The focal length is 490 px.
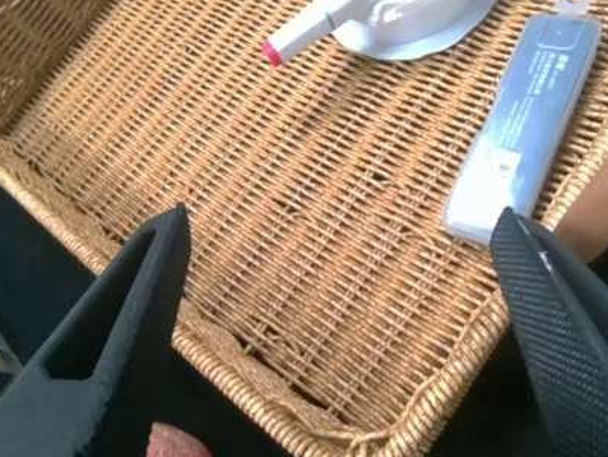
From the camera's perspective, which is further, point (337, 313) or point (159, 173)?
point (159, 173)

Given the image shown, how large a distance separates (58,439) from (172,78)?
11.86 inches

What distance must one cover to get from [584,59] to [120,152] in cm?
27.0

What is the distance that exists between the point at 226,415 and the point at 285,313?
0.190 feet

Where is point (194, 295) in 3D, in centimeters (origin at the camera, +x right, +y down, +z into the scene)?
(-6.0, 3.7, 26.8)

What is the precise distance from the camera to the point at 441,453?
204 mm

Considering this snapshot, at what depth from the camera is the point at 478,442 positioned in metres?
0.20

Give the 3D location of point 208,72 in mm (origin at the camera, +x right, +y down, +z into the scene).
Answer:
(-62, -102, 326)

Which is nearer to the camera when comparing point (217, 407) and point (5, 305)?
point (217, 407)

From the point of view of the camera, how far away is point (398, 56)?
0.933ft

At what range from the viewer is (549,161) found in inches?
9.05

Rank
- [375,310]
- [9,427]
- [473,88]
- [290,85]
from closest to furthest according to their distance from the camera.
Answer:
[9,427] < [375,310] < [473,88] < [290,85]

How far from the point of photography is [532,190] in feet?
0.74

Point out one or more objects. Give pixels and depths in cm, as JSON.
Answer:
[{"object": "flat white-and-grey pack", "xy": [526, 100], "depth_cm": 24.1}]

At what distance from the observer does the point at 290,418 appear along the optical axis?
0.558ft

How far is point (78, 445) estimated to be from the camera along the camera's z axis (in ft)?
0.21

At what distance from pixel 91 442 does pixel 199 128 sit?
0.870 feet

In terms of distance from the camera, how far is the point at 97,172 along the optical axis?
0.32 m
